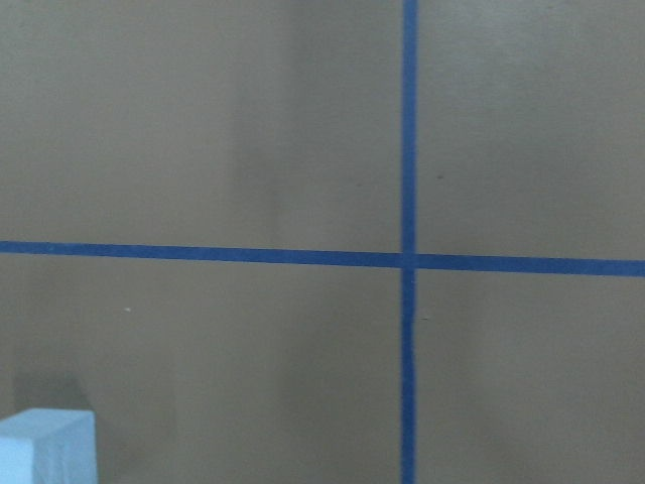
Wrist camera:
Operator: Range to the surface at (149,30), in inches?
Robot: 14.4 inches.
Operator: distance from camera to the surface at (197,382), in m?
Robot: 0.352 meters.
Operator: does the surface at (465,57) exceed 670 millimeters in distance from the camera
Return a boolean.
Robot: False
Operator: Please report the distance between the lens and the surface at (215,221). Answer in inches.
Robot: 13.8 inches.
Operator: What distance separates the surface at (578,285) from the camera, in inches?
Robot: 11.7 inches.
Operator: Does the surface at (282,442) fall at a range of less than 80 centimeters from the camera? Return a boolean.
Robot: True
